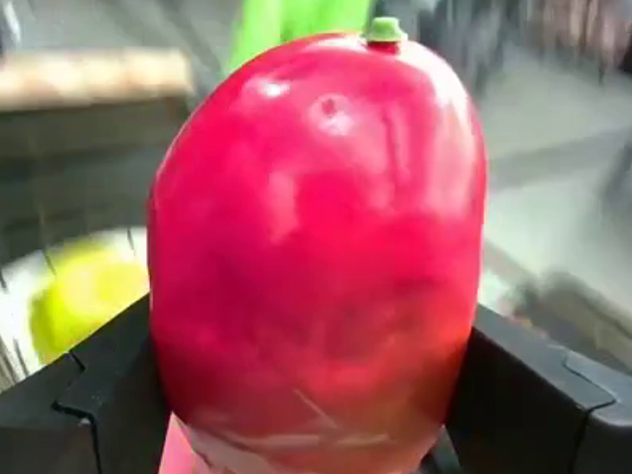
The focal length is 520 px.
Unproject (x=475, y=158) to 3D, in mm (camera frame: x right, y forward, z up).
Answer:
(23, 79, 12)

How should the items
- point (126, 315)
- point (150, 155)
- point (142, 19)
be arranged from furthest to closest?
point (142, 19)
point (150, 155)
point (126, 315)

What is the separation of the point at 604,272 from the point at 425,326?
2.442m

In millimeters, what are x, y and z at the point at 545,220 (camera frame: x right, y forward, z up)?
(1048, 2497, 79)

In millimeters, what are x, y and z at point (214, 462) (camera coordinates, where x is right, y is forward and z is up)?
(-18, 91, -40)

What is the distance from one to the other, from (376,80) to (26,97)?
58.1cm

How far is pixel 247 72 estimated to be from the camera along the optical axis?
0.247ft

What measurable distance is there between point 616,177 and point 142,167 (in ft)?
9.217

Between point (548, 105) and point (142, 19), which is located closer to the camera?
point (142, 19)

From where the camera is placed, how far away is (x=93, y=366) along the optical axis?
0.223ft

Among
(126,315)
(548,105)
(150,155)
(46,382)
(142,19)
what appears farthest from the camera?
(548,105)

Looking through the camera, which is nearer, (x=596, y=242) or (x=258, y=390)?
(x=258, y=390)

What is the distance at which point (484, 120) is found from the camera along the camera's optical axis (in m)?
3.466

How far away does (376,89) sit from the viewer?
0.071 metres

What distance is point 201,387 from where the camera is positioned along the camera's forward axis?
0.263ft

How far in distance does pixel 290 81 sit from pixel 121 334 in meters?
0.046

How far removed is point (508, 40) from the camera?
3.346m

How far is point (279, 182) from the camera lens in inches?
2.69

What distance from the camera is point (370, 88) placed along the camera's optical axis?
7.1 centimetres

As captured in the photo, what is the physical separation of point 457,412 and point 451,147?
47 millimetres

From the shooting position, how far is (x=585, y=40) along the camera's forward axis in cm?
428.1

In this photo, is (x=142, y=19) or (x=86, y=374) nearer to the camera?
(x=86, y=374)
